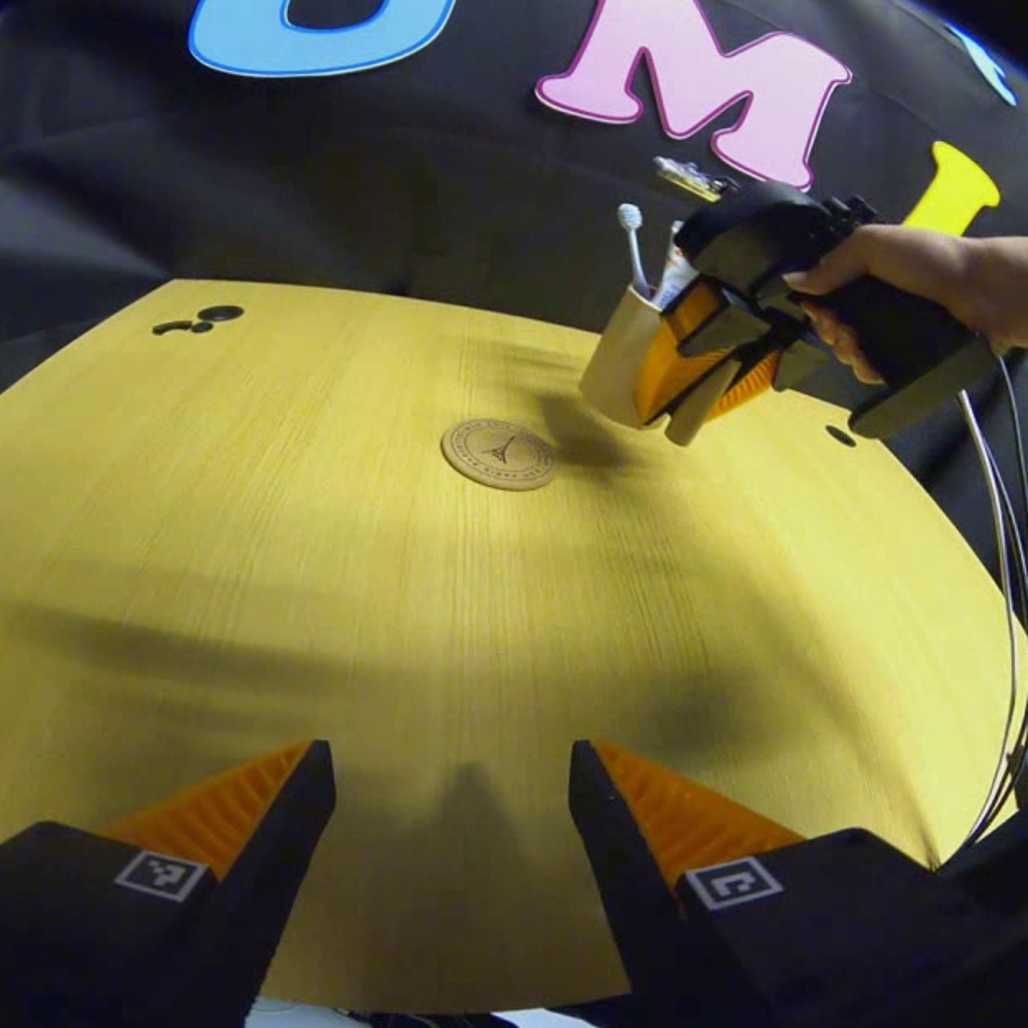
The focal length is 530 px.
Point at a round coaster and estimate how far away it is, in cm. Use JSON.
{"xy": [497, 453], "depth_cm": 38.8}
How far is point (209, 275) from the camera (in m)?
0.570
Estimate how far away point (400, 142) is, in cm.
42.6
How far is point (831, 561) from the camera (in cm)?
37.8
